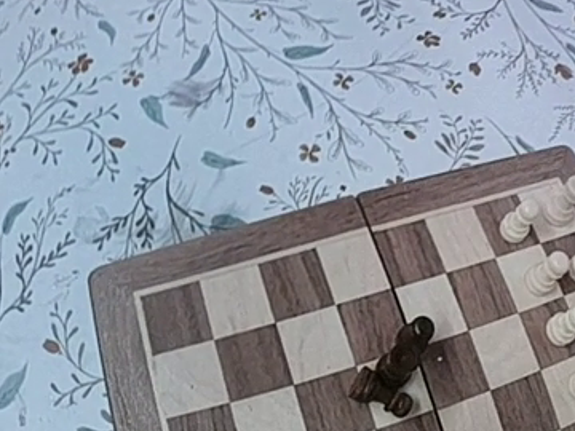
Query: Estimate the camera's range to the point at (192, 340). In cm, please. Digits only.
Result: 24.5
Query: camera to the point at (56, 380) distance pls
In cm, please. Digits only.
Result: 25.8
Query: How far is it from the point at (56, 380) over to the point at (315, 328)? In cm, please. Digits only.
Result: 13.8
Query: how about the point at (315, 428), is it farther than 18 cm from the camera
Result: yes
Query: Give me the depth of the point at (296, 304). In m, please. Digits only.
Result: 0.253
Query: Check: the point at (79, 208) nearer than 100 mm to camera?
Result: no
